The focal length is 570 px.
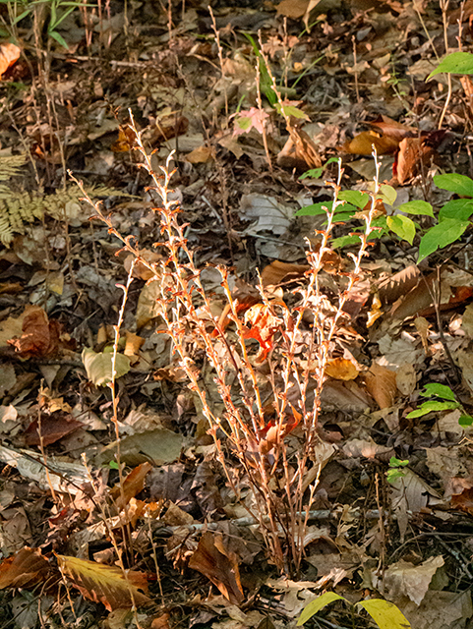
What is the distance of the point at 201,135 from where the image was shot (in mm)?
3689

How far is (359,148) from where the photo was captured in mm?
3117

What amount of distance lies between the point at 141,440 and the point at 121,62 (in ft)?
9.91

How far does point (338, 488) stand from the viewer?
6.58 ft

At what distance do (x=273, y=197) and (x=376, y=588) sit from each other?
6.99ft

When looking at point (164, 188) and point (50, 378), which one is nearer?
point (164, 188)

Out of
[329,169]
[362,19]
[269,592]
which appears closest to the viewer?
[269,592]

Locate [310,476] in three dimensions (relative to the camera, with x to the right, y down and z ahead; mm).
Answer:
(258, 565, 1985)

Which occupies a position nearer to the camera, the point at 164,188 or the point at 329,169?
the point at 164,188

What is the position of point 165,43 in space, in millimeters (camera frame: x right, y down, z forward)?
(-545, -2085, 4375)

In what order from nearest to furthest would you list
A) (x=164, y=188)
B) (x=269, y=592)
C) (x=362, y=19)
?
(x=164, y=188)
(x=269, y=592)
(x=362, y=19)

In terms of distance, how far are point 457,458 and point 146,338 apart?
1.49 meters

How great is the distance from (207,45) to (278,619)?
3.90 meters

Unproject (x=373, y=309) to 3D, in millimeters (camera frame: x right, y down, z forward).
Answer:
(611, -24, 2541)

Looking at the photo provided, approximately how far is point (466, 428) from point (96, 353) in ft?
5.28

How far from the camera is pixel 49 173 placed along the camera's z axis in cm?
352

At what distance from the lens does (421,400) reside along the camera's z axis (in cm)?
221

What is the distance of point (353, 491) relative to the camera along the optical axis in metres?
1.99

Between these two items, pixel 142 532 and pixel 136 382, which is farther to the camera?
pixel 136 382

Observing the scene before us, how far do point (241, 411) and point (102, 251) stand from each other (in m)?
1.42

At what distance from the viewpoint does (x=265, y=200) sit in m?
3.18

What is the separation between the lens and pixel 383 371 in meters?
2.29

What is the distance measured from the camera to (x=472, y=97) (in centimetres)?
291
